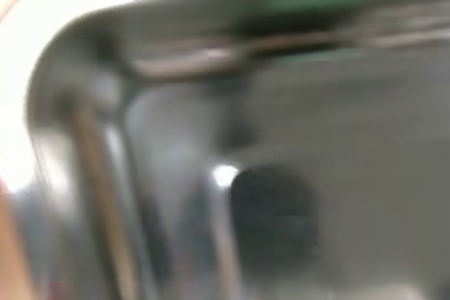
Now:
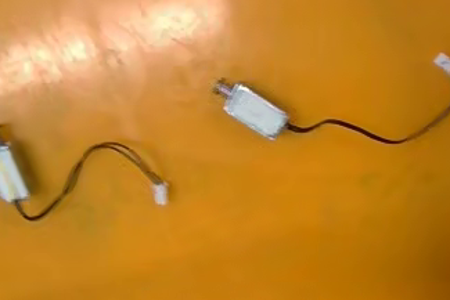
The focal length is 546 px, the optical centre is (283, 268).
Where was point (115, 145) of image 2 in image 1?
out of view
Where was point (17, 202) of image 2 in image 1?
out of view
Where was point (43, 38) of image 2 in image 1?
out of view
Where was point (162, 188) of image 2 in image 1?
out of view
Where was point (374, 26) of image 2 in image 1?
out of view
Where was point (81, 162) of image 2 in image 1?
out of view
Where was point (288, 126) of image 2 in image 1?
out of view
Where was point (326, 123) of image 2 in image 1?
out of view
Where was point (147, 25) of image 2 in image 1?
out of view
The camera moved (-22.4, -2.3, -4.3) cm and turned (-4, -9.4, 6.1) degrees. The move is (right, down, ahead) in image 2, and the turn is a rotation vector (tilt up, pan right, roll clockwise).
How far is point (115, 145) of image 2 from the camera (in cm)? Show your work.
Match in image 1: out of view, so can't triangulate
Depth ~ 21.2 cm
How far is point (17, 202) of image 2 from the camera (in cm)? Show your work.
Match in image 1: out of view, so can't triangulate
Depth ~ 22.0 cm
